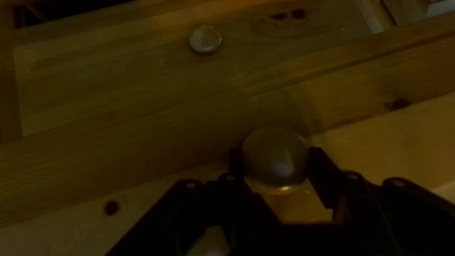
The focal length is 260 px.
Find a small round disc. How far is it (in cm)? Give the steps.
Pixel: (205, 38)
Edge pixels: (194, 30), (216, 49)
Size in the image = √((216 − 194)² + (49 − 30)²) = 29 px
Real size ≈ 4.1 cm
Depth = focal length × real size ÷ size in the image = 260 × 4.1 ÷ 29 = 36.8 cm
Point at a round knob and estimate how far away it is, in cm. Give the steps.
Pixel: (275, 158)
Edge pixels: (274, 194), (277, 126)
Size in the image = √((277 − 274)² + (194 − 126)²) = 68 px
Real size ≈ 4.4 cm
Depth = focal length × real size ÷ size in the image = 260 × 4.4 ÷ 68 = 16.8 cm
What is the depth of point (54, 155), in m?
0.17
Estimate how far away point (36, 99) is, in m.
0.34
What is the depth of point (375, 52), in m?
0.21
